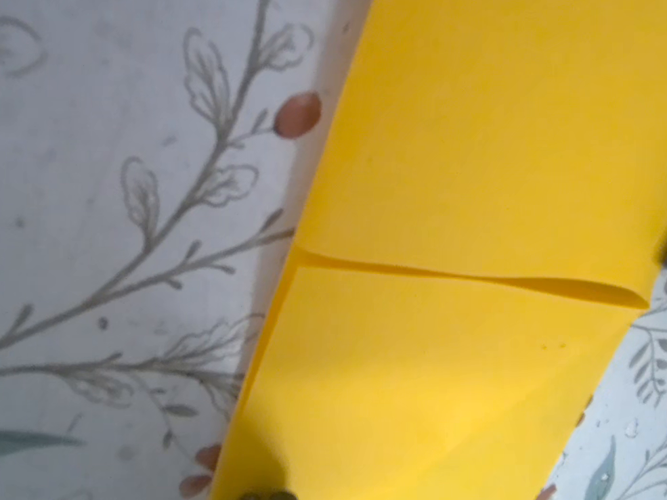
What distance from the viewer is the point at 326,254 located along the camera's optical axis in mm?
78

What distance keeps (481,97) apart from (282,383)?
0.058 meters

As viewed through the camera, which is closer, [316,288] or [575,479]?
[316,288]

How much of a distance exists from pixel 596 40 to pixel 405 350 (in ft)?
0.202

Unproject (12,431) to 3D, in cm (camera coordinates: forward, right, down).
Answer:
(6.5, -5.1, 2.7)

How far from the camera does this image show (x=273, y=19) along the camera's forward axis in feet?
0.204

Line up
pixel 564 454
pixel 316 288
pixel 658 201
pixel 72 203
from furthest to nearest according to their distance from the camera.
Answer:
pixel 564 454
pixel 658 201
pixel 316 288
pixel 72 203

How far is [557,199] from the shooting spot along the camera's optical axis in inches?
3.78

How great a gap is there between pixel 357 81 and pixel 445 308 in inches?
1.79

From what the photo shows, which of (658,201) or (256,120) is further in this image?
(658,201)

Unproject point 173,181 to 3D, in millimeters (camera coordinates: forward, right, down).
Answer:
(63, -24, -9)

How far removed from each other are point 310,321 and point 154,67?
0.151ft

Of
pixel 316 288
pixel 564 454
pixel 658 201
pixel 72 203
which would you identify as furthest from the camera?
pixel 564 454

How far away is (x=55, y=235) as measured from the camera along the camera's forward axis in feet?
0.193

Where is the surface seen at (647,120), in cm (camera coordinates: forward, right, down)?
(9.9, 6.0, -2.4)

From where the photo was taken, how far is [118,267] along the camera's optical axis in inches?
2.52

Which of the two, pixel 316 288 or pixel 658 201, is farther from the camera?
pixel 658 201

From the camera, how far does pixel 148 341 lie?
7.0 centimetres

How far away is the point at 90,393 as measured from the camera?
69mm

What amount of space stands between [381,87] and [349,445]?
0.221 ft

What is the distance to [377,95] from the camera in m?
0.072

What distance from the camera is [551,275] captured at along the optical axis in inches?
4.06
